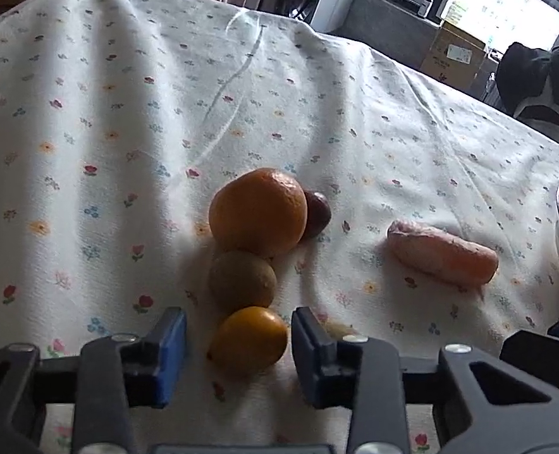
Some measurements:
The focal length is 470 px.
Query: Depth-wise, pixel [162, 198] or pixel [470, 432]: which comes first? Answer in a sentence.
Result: Pixel [470, 432] is nearer the lens.
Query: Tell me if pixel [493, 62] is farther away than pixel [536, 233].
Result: Yes.
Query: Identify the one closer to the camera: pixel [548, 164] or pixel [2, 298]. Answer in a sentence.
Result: Pixel [2, 298] is nearer.
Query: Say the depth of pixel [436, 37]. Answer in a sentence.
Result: Its depth is about 97.5 inches.
